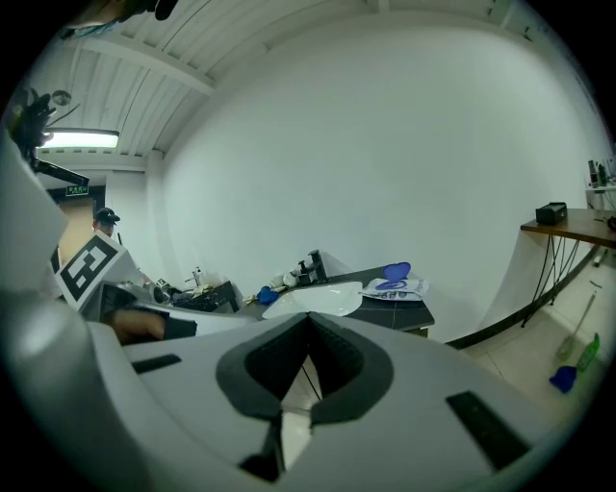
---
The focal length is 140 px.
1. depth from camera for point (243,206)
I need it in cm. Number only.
94.3
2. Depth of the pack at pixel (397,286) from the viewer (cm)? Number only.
41.3
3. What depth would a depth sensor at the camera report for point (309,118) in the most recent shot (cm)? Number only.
70.1
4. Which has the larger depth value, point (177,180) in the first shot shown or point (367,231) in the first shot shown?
point (177,180) in the first shot shown
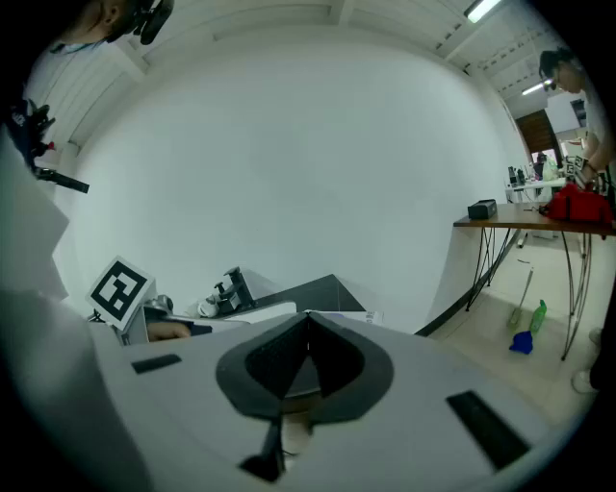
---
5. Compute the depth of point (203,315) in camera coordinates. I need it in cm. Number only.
52.3
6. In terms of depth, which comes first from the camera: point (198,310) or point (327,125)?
point (198,310)
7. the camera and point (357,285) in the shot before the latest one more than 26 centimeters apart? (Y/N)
Y
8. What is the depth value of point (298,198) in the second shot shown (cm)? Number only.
61.0
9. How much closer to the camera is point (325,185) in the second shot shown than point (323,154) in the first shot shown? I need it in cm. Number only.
9.6
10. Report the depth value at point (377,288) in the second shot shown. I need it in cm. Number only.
68.8
